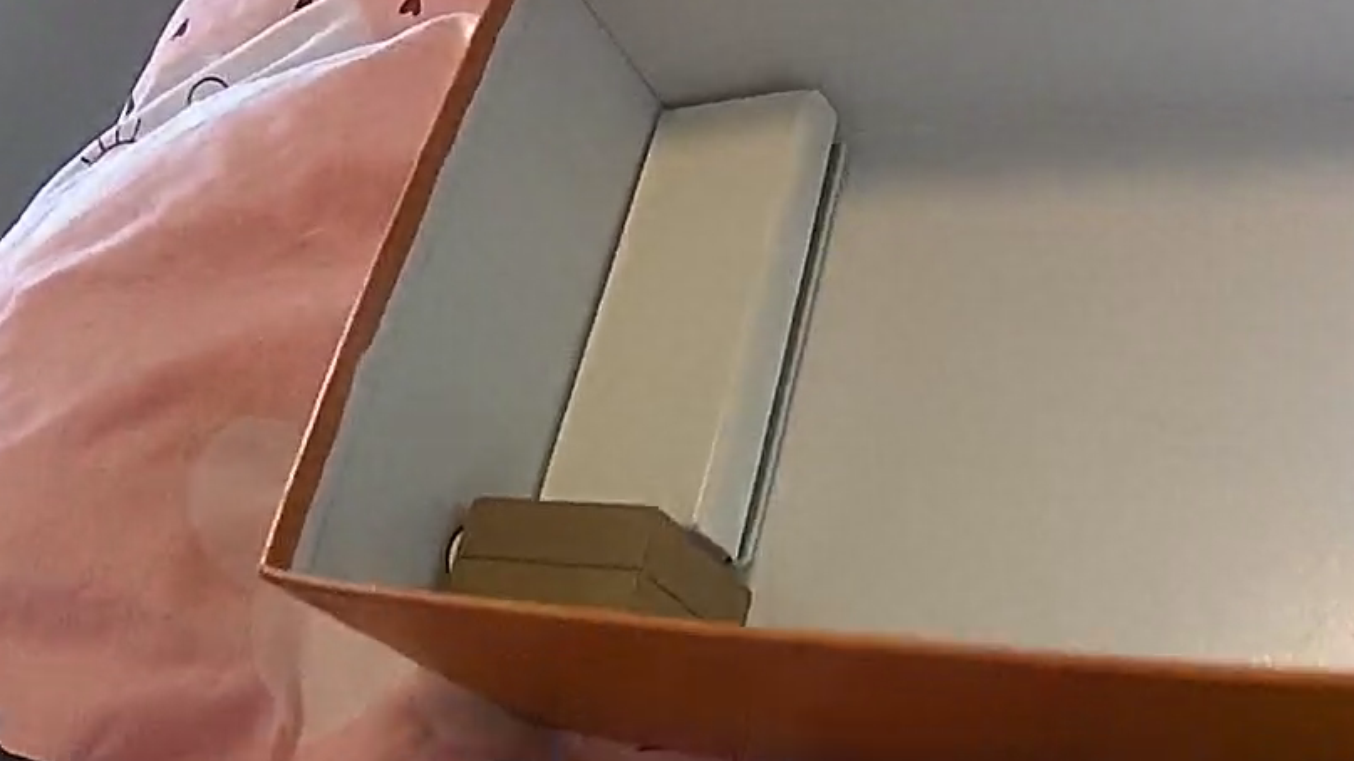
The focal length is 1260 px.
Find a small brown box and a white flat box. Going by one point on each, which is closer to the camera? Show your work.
Small brown box: at (604, 553), depth ≈ 31.5 cm
White flat box: at (704, 307), depth ≈ 37.3 cm
Compare the depths: 31.5 < 37.3
Answer: small brown box
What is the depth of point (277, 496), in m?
0.38
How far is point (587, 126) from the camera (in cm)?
38.8
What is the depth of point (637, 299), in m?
0.39
